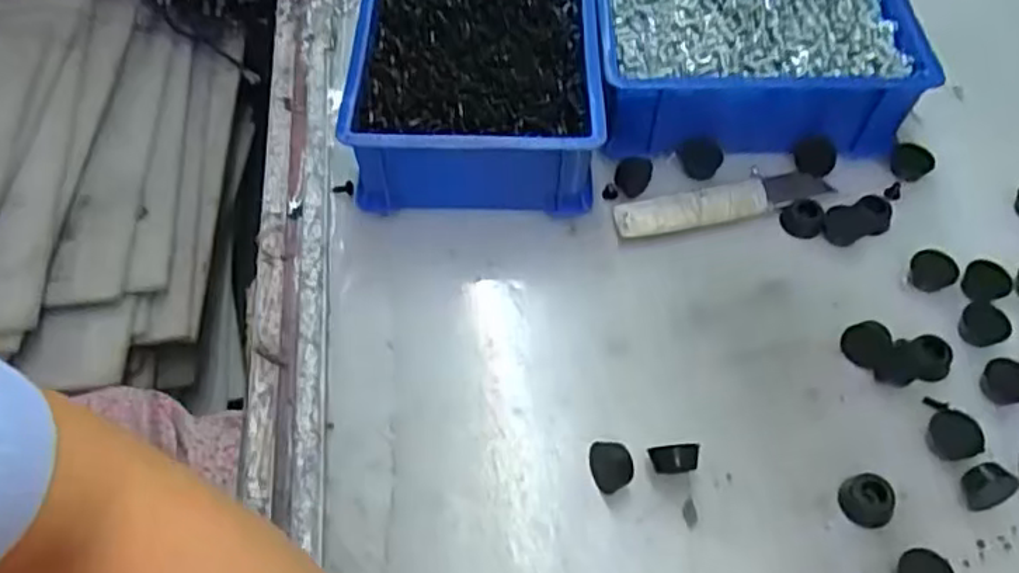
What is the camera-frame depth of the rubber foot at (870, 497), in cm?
37.4
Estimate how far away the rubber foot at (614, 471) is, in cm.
37.9
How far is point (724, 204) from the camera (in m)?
0.473
